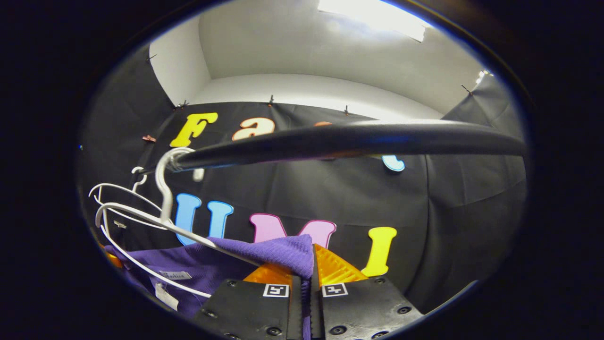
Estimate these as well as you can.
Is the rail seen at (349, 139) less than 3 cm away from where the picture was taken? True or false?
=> false
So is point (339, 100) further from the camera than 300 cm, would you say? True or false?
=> false
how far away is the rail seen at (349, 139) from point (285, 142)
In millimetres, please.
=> about 28 mm
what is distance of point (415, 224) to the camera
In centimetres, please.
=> about 56.1 cm
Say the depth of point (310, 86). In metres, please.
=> about 1.542 m
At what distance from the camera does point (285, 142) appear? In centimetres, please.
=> about 6.5 cm
